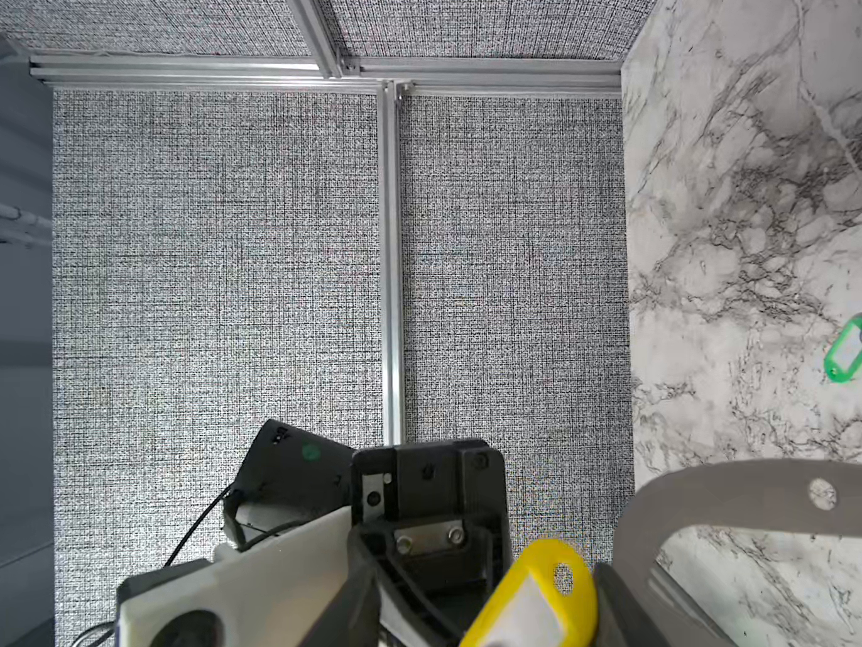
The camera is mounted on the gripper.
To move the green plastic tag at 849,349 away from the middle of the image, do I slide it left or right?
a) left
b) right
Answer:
b) right
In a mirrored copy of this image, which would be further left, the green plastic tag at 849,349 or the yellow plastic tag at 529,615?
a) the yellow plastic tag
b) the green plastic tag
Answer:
b) the green plastic tag
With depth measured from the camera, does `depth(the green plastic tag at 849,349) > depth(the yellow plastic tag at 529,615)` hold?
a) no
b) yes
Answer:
b) yes
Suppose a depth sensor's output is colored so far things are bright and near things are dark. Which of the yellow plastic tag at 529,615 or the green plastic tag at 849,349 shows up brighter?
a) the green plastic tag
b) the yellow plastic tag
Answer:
a) the green plastic tag
